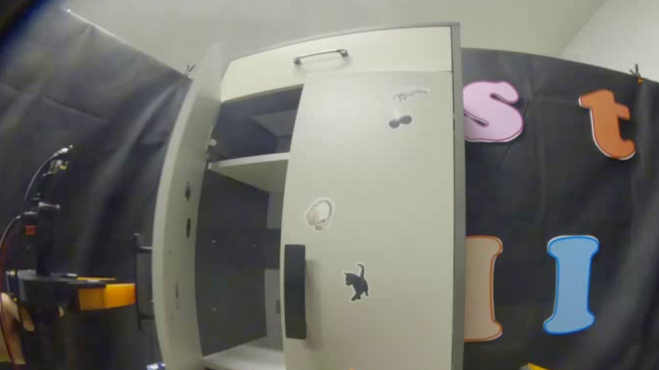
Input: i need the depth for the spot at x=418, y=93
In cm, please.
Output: ~50.7 cm
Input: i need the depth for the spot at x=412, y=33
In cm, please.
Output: ~57.6 cm
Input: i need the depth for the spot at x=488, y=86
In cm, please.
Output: ~84.3 cm
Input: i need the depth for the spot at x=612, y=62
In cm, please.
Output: ~117.8 cm
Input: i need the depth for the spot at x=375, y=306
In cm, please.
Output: ~42.6 cm
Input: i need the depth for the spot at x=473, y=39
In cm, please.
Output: ~211.7 cm
